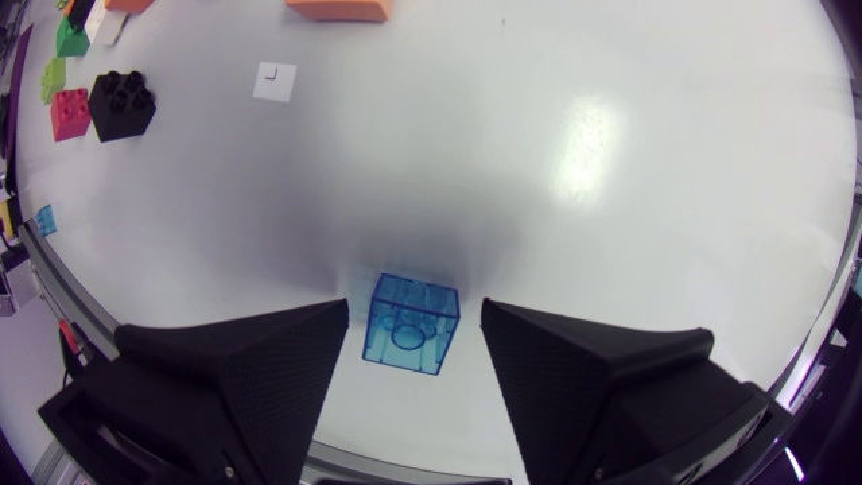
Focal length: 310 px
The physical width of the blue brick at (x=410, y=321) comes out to 3.2 cm.
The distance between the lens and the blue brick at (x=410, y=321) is 10.7 cm.
